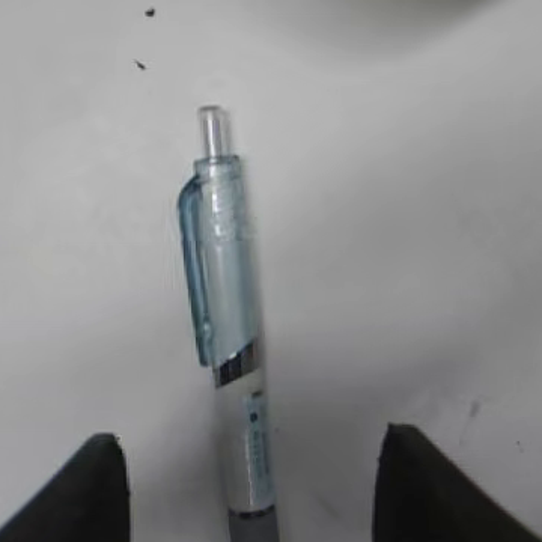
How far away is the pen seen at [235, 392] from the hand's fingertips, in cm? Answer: 4.4 cm
